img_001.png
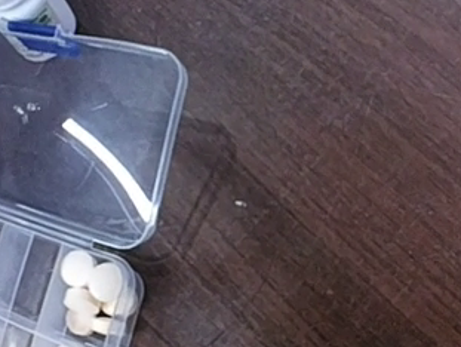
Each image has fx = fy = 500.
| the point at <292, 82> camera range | 18.5 centimeters. |
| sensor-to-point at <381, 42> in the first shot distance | 18.5 centimeters. |
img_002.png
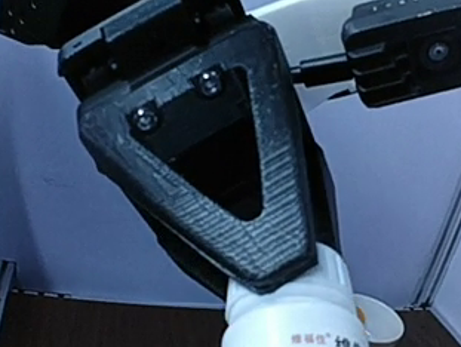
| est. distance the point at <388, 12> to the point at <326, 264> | 9.8 centimeters. |
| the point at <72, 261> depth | 71.7 centimeters. |
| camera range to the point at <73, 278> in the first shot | 15.8 centimeters. |
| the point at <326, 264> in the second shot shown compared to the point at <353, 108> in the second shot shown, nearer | The point at <326, 264> in the second shot shown. |
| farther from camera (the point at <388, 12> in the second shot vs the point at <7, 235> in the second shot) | The point at <7, 235> in the second shot. |
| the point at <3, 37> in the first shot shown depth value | 17.9 centimeters. |
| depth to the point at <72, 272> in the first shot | 15.9 centimeters. |
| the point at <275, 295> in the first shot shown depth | 16.1 centimeters. |
